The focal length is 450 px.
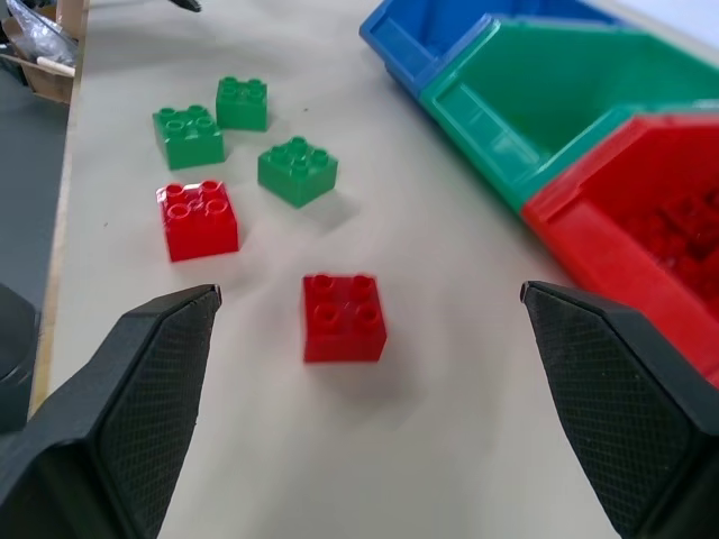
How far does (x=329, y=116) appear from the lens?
0.306m

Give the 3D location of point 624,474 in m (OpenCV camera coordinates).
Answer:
(0.042, 0.032, 0.068)

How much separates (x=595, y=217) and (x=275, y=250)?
14.6 centimetres

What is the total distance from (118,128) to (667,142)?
0.289 metres

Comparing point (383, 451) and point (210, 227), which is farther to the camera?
point (210, 227)

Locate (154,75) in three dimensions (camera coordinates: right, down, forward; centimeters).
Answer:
(-13.9, -13.4, 30.7)

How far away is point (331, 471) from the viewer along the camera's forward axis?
0.142 m

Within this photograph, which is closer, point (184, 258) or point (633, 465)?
point (633, 465)

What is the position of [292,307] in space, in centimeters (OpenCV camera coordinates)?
(-2.6, 1.6, 18.7)

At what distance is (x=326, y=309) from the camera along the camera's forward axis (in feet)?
0.545

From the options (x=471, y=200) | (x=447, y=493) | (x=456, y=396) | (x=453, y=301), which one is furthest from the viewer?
(x=471, y=200)

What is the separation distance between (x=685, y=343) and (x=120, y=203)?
0.818 ft

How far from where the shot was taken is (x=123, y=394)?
6.0cm

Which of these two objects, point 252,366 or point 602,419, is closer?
point 602,419

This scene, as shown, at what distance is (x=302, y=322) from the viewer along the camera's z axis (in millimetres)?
173

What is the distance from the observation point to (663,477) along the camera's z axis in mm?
60

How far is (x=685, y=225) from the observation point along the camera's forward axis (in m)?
0.220

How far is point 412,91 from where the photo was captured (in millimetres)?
298

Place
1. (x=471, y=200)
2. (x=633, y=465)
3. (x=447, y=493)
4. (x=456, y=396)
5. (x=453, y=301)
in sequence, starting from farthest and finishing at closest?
(x=471, y=200) > (x=453, y=301) > (x=456, y=396) > (x=447, y=493) > (x=633, y=465)

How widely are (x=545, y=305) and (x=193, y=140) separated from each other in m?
0.205

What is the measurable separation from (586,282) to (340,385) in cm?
11.8

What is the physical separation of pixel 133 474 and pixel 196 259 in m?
0.145

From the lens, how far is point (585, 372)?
0.256 ft
